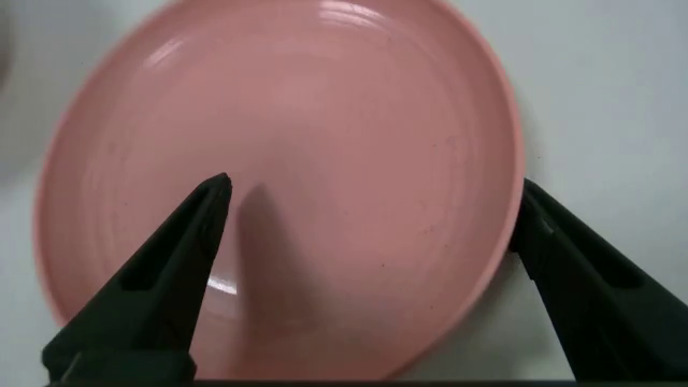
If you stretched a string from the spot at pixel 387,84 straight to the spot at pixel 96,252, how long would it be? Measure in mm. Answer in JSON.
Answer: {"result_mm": 128}
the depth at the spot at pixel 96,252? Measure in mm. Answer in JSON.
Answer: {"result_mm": 134}
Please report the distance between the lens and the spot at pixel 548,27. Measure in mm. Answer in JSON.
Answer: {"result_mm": 146}
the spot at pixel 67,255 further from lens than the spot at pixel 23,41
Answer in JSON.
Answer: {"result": false}
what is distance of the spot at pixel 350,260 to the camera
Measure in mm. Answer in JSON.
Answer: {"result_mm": 120}
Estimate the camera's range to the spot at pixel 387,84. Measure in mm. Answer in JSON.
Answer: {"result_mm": 134}
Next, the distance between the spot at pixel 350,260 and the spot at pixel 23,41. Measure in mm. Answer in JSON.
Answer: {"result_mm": 214}
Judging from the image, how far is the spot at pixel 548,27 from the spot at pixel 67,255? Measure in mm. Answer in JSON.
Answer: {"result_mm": 212}
